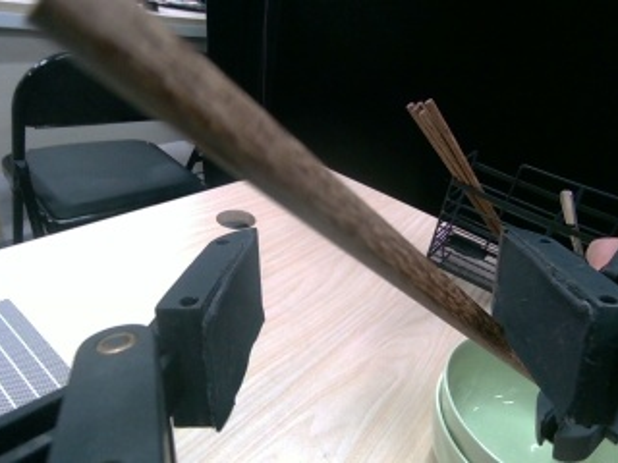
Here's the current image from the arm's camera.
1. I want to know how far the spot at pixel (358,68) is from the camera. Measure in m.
I'd say 1.240 metres.
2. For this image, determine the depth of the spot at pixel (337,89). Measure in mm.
The camera is 1331 millimetres from the spot at pixel (337,89).
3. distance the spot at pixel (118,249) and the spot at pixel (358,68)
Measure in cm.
About 99.6 centimetres.
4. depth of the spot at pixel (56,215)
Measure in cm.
Maybe 93.2 centimetres.
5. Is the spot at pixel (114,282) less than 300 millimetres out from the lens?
nope
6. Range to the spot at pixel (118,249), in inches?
18.0 inches from the camera.
